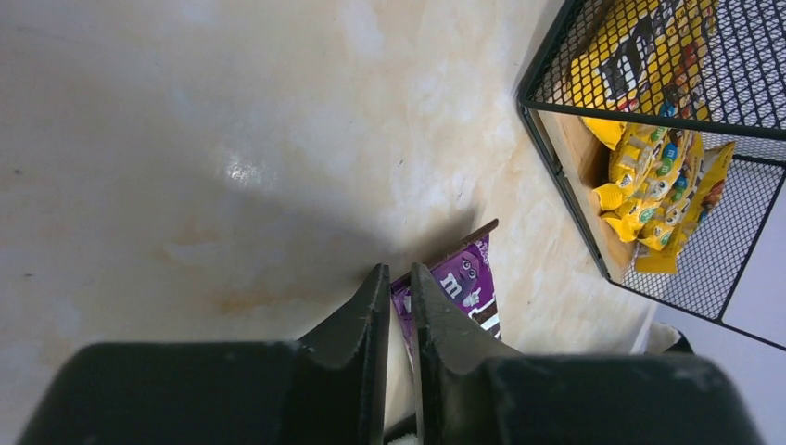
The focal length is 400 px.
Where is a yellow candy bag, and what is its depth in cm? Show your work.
Location: (656, 261)
Endpoints: (651, 272), (728, 143)
Size in pixels = √((728 - 651)² + (272 - 143)²) = 150 px
Physical size ≈ 12.5 cm
Depth = focal length · physical size / size in pixels = 400 · 12.5 / 150 = 33.3 cm
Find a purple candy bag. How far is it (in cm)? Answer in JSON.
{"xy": [462, 273], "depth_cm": 16.7}
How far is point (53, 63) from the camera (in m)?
0.07
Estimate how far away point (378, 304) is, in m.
0.11
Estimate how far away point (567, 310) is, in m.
0.35
